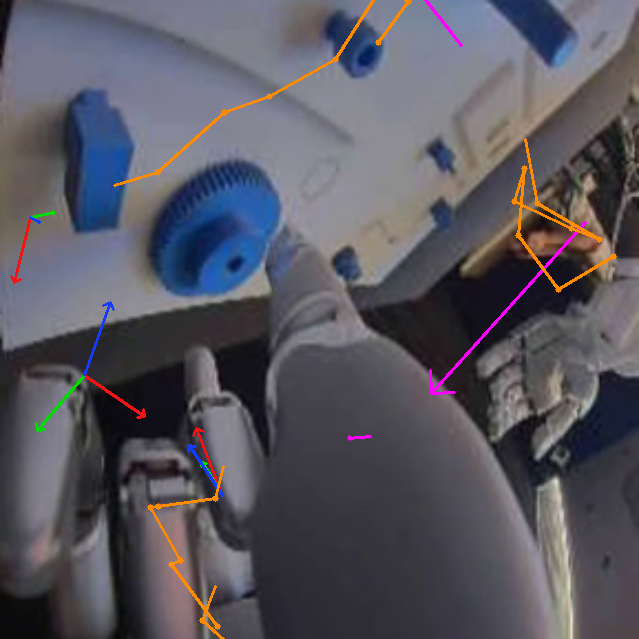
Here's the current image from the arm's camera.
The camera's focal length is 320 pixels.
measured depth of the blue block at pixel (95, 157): 60 mm
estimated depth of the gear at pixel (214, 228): 124 mm
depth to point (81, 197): 64 mm
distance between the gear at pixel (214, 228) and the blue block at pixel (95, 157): 65 mm
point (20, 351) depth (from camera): 112 mm
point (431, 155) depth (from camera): 219 mm
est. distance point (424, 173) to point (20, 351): 280 mm
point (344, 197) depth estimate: 200 mm
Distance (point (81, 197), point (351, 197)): 166 mm
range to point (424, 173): 246 mm
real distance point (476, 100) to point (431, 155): 45 mm
